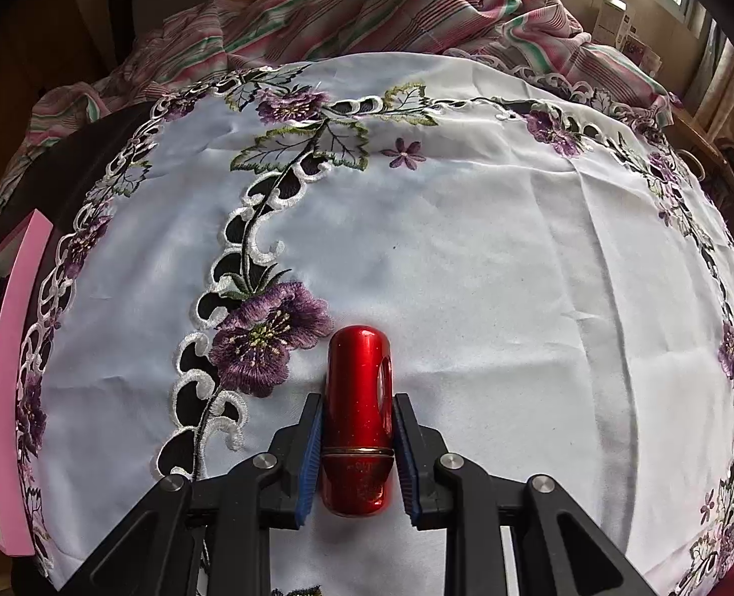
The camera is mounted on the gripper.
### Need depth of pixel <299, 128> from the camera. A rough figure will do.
19 cm

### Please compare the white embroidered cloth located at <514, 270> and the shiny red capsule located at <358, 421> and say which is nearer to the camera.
The shiny red capsule

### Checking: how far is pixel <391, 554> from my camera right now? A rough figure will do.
9 cm

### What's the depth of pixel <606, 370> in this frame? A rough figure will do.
13 cm

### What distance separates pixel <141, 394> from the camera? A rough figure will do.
12 cm

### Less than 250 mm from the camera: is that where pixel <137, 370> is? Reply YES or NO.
YES

